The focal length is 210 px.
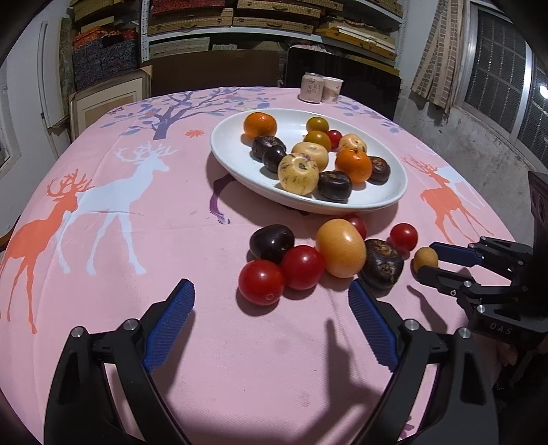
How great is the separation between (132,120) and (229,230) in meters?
0.415

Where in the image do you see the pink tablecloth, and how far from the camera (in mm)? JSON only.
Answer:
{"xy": [136, 239], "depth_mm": 159}

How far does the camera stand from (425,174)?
31.9 centimetres

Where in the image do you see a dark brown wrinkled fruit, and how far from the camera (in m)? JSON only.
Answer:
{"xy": [383, 262], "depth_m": 0.146}

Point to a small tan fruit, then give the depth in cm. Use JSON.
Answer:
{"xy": [425, 259], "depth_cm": 15.5}

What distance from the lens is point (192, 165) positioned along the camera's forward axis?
24.7 cm

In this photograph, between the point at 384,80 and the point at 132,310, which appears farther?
the point at 384,80

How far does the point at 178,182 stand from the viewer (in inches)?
8.71

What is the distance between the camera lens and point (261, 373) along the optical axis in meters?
0.105

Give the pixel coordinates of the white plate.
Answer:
(224,145)

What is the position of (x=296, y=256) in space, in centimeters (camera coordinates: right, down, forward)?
(1.7, 2.1, 13.8)

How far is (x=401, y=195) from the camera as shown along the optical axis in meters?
0.187

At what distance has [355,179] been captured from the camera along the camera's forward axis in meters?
0.228

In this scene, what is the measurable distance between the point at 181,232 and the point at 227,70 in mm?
1345

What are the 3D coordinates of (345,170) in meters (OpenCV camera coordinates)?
(0.085, -0.062, 0.224)

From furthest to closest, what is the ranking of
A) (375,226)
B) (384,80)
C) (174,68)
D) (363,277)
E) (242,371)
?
(384,80) → (174,68) → (375,226) → (363,277) → (242,371)

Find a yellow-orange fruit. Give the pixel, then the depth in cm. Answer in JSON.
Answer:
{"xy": [340, 248], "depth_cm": 13.7}

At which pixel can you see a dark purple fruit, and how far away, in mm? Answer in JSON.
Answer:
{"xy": [272, 243], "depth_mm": 146}

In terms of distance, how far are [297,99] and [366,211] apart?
0.530m

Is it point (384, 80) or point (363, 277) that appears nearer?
point (363, 277)

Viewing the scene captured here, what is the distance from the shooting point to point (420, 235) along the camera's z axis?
203 mm

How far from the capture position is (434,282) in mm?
132

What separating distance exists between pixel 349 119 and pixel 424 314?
486mm
